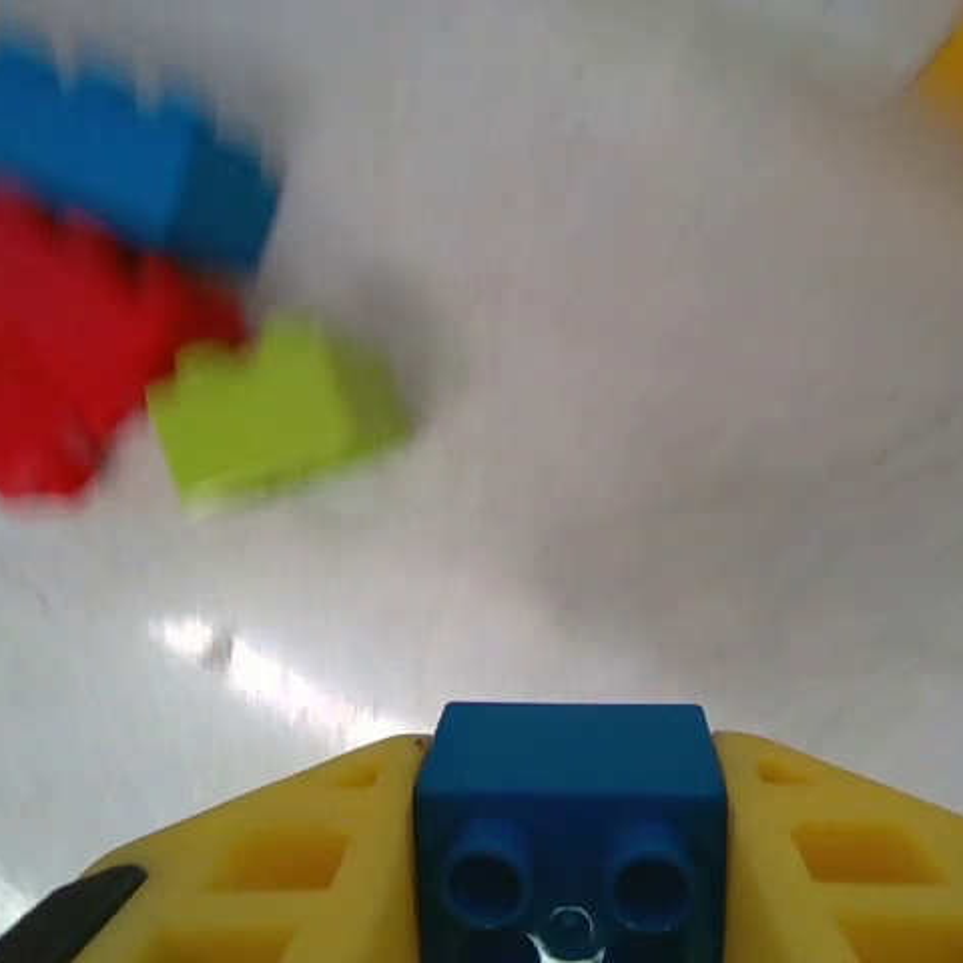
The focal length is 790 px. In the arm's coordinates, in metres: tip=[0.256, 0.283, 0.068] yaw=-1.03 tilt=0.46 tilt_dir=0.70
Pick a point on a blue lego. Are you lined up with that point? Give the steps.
Blue lego: at (566, 773)
Spot straight below the gripper: (569, 781)
Offset right in the image ≈ 0.001 m
Offset up in the image ≈ 0.008 m
Image right, in the arm's axes = (cos(yaw), sin(yaw)) = (cos(-1.03), sin(-1.03)) = (0.515, -0.857)
Image up, in the arm's axes = (-sin(yaw), cos(yaw)) = (0.857, 0.515)
Move = offset right × image right + offset up × image up = 0.001 × (0.515, -0.857) + 0.008 × (0.857, 0.515) = (0.007, 0.003) m
Goal = tip + move = (0.256, 0.283) + (0.007, 0.003) = (0.263, 0.286) m
Length of the move = √(0.007² + 0.003²) = 0.008 m
Lined up (within 0.02 m)? 0.008 < 0.02, so yes
